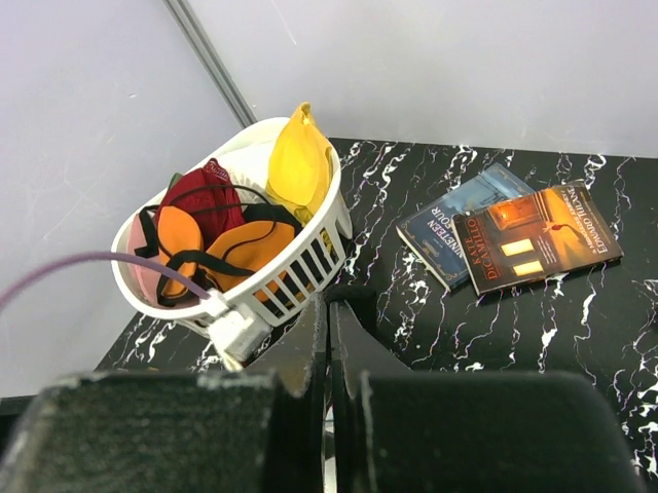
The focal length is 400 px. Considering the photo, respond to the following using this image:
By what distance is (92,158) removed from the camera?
72.2 centimetres

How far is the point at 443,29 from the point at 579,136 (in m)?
0.28

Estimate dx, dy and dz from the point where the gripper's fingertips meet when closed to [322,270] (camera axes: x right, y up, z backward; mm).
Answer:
(-16, -12, -498)

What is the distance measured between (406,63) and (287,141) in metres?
0.25

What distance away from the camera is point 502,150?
735 mm

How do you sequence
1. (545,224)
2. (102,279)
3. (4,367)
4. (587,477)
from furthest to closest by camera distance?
(102,279) > (4,367) > (545,224) > (587,477)

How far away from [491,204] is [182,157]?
2.101ft

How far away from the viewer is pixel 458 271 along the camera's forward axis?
0.60m

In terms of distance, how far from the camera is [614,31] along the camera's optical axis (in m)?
0.51

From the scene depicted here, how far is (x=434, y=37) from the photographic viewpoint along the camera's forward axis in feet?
2.04

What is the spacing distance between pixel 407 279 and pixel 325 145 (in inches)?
9.70

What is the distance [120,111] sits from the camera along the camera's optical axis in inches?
29.34

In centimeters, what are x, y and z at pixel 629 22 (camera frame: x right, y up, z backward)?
(36.9, 28.5, -49.6)

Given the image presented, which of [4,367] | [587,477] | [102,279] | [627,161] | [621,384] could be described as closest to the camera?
[587,477]

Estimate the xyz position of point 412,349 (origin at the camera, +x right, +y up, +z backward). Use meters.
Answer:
(0.113, -0.141, -0.573)

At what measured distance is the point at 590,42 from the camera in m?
0.53

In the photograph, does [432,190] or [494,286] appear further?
[432,190]

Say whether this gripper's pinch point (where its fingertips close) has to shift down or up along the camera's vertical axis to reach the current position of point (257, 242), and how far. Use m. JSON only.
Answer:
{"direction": "up", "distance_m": 0.031}

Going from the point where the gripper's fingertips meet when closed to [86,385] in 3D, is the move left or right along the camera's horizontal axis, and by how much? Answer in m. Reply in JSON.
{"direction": "left", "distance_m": 0.019}

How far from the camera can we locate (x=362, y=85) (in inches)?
30.17

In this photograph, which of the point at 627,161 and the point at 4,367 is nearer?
the point at 627,161

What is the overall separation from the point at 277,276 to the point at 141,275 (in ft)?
0.74

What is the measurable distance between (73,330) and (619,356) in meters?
0.88

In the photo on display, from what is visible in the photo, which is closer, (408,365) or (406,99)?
(408,365)

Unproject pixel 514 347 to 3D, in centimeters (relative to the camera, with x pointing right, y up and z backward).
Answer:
(23.9, -12.8, -52.7)

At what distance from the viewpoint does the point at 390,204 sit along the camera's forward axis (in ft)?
2.46

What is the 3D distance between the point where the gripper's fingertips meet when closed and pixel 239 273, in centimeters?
42.7
